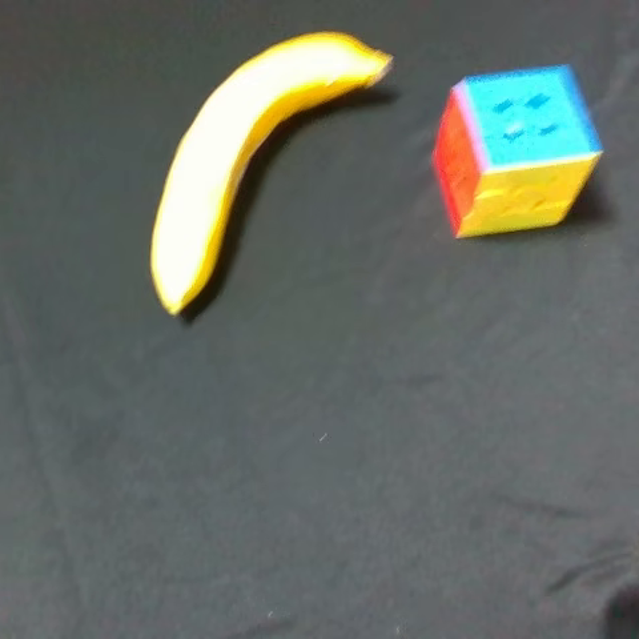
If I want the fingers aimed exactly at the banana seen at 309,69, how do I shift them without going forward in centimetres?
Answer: Right 1.7 centimetres; up 3.1 centimetres.
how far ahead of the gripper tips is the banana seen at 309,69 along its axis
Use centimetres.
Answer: Around 35.4 centimetres.
